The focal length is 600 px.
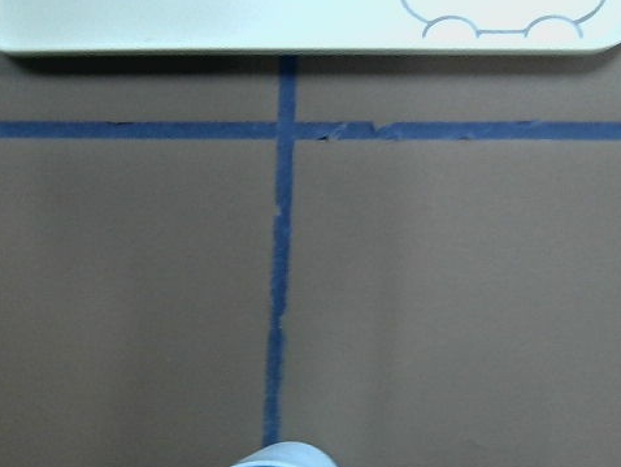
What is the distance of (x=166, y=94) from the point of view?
346mm

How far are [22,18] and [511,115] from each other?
28.4 centimetres

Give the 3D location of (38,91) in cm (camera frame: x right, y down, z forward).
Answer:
(-15.7, -8.2, 35.4)

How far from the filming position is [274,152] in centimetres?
33.6

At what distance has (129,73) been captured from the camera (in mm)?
350

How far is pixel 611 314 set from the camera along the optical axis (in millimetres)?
308

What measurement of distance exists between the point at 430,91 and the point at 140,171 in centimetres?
16.7

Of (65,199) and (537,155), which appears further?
(65,199)

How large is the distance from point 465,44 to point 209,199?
0.534ft

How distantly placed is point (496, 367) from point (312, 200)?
0.13 metres

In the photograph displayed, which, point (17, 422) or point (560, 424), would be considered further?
point (17, 422)

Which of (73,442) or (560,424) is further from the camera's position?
(73,442)

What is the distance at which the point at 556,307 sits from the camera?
311 millimetres

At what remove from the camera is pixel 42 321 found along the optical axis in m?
0.34

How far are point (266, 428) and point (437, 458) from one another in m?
0.09

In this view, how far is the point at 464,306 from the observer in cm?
31.6

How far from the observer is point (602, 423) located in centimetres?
30.3

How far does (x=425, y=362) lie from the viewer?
0.32m

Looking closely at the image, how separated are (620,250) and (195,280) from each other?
0.747ft

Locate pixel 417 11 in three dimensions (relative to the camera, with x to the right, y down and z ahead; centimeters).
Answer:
(5.9, -12.2, 33.5)

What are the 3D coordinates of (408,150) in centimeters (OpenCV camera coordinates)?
(5.4, -4.5, 32.8)
